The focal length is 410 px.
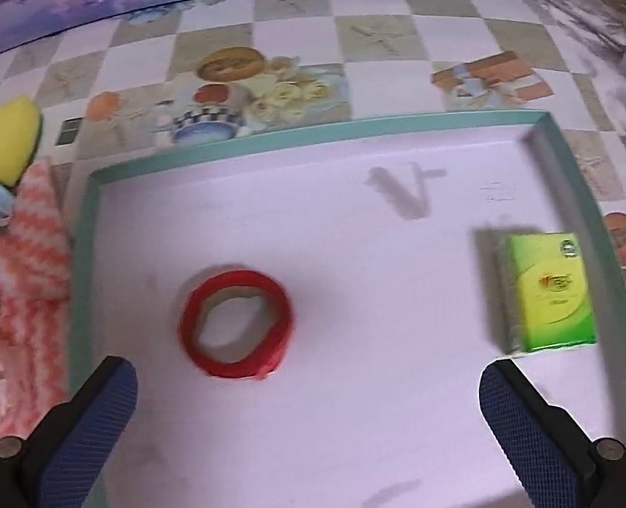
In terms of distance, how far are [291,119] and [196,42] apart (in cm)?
12.1

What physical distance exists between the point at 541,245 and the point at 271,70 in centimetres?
21.5

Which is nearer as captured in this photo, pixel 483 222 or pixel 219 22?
pixel 483 222

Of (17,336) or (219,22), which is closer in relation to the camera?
(17,336)

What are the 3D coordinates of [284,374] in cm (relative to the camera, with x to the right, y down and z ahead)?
(-1.4, 6.0, 19.8)

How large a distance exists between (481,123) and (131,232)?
224 millimetres

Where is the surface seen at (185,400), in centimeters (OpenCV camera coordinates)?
(-6.4, 7.5, 19.4)

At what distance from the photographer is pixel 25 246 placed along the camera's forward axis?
8.58 inches

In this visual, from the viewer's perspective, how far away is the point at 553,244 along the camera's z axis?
7.67 inches

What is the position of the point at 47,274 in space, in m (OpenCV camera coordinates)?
(-0.157, 0.013, 0.208)

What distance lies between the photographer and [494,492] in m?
0.172

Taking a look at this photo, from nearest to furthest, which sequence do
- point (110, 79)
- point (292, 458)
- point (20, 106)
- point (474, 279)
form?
point (292, 458), point (474, 279), point (20, 106), point (110, 79)

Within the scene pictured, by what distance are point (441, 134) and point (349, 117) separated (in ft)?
0.200

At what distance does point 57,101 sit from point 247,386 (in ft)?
0.907

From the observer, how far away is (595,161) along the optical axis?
24.6cm

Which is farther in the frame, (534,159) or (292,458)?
(534,159)

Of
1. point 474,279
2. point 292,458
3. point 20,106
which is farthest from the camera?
point 20,106

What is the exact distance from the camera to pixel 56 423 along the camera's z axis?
0.231ft

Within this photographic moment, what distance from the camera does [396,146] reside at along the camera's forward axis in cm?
24.2

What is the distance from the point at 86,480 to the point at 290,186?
19.2 cm

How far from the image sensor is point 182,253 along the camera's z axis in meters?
0.223

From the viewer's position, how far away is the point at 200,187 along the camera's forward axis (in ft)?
0.779

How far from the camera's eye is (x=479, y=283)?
0.700ft
